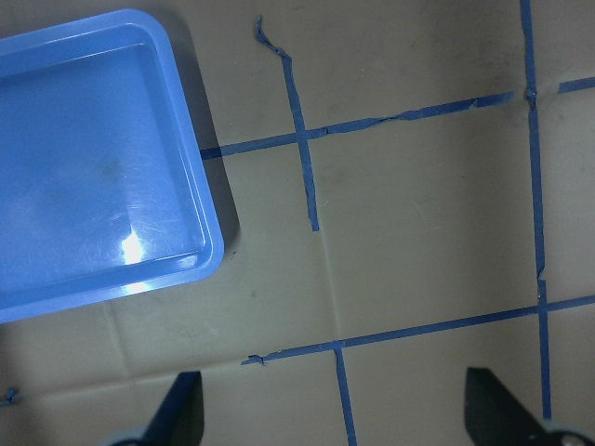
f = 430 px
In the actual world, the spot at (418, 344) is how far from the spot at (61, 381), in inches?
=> 16.5
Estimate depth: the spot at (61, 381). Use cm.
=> 50.5
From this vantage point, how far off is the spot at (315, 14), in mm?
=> 416
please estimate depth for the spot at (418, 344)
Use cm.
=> 49.8
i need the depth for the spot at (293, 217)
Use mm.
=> 462
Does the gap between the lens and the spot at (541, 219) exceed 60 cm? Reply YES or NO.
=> NO
